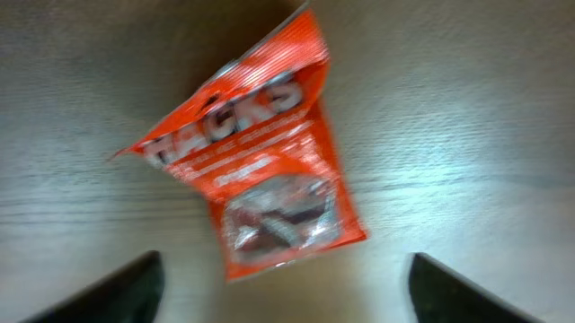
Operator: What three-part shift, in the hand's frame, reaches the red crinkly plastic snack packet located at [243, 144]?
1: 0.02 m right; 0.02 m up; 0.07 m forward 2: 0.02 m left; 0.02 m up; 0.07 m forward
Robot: 2
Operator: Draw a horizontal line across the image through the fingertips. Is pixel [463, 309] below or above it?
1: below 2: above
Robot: 1
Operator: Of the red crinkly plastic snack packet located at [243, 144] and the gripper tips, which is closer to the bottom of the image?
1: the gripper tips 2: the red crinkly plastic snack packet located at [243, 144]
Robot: 1
